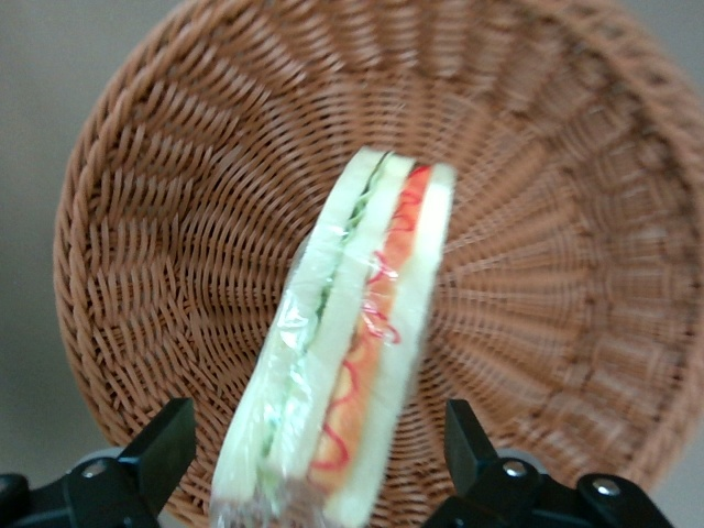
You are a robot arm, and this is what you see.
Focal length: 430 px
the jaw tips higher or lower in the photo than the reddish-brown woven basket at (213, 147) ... Lower.
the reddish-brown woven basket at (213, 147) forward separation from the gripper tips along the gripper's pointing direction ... 66 mm.
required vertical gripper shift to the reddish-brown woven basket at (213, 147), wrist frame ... Up by 103 mm.
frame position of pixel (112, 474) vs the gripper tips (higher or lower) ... Lower.
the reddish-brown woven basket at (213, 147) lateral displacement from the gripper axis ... Left by 57 mm.
